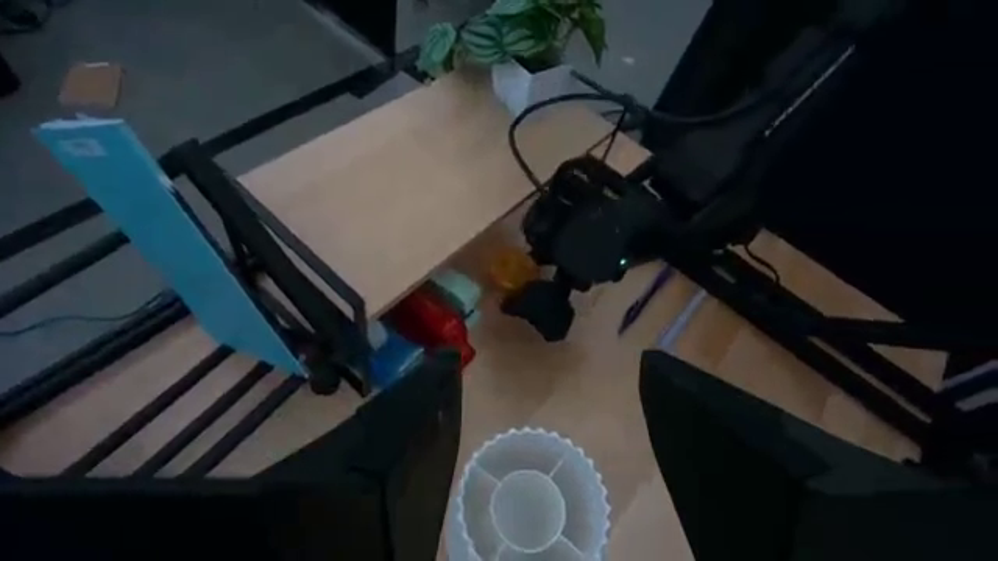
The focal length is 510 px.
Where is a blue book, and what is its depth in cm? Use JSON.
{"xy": [99, 150], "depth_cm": 31.5}
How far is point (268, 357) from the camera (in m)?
0.428
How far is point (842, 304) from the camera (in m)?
0.710
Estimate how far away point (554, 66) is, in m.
0.552
